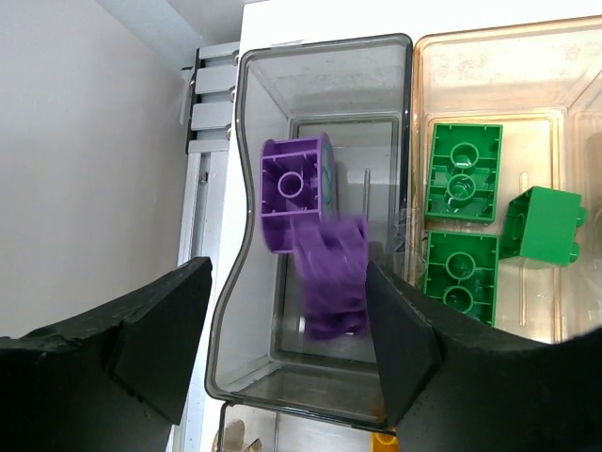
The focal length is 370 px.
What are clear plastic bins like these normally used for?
They are normally used for storing and organising small items.

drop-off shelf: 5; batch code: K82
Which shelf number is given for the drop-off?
Shelf 5

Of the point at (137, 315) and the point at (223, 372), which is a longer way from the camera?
point at (223, 372)

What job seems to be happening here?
Sorting toy bricks by colour

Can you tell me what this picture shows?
A black two-fingered gripper is over a clear bin holding purple toy bricks, with green bricks in the bin beside it.

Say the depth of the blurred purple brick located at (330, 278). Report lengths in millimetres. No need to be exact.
168

